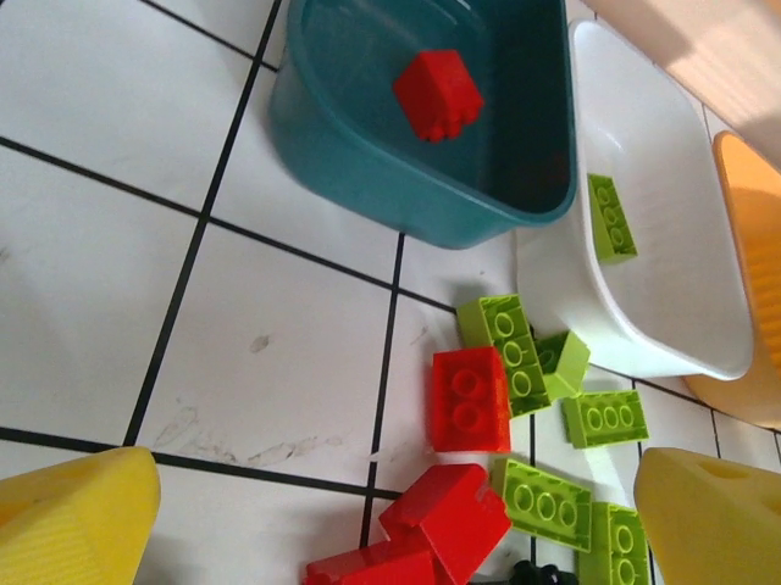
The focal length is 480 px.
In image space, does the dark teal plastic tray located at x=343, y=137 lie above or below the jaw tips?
above

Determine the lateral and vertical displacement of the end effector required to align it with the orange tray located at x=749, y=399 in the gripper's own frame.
25.2 centimetres to the right; 14.3 centimetres down

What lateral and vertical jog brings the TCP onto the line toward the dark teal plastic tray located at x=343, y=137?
2.0 centimetres to the left; 4.4 centimetres up

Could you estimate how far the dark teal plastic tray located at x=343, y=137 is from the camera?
18.9 centimetres

